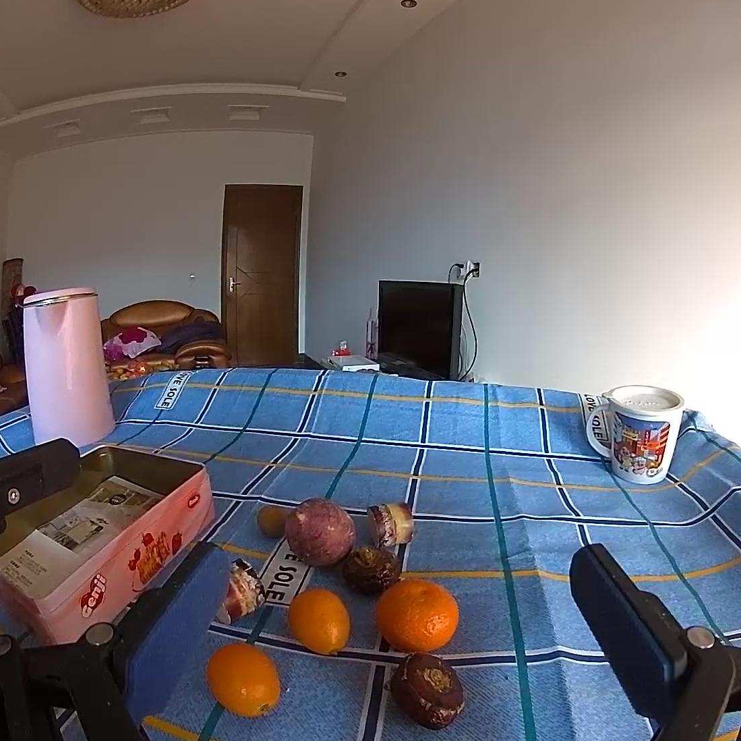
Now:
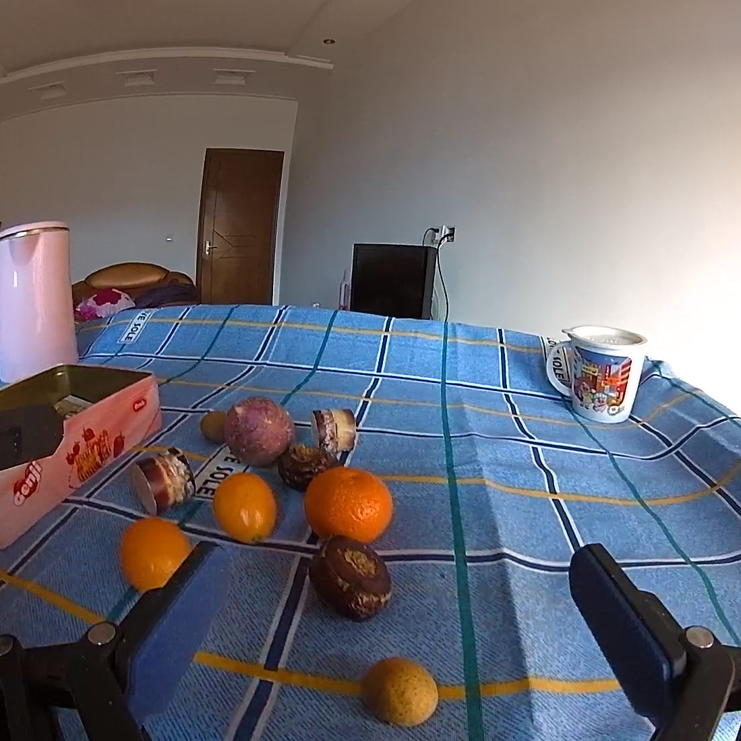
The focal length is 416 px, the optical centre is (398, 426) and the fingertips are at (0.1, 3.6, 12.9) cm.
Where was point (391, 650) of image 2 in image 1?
out of view
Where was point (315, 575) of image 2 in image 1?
[397, 693]
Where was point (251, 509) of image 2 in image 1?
[327, 626]
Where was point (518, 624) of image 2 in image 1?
[572, 719]
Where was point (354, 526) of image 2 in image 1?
[427, 641]
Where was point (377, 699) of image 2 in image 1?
out of view
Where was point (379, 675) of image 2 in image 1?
out of view
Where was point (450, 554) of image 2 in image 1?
[511, 655]
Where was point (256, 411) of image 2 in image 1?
[318, 518]
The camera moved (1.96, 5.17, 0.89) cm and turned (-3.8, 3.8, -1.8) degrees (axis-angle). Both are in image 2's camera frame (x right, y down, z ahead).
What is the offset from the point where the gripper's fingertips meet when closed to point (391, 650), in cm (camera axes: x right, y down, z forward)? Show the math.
In image 1: out of view, so can't triangulate
Estimated depth: about 15.2 cm
Right of the camera: about -0.3 cm
Down from the camera: about 9.1 cm
From the fingertips = (right, down, depth) - fingertips = (-0.3, 9.1, 15.2) - (0.1, 3.6, 12.9) = (-0.4, 5.5, 2.3) cm
Would the fingertips close on that exact spot? no
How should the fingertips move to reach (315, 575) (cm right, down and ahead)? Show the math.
In image 1: (397, 693)
Lens distortion: too large to triangulate
Estimated depth: about 16.2 cm
Right of the camera: about -3.4 cm
Down from the camera: about 6.2 cm
From the fingertips = (right, down, depth) - fingertips = (-3.4, 6.2, 16.2) - (0.1, 3.6, 12.9) = (-3.5, 2.6, 3.3) cm
Would the fingertips close on that exact spot? no
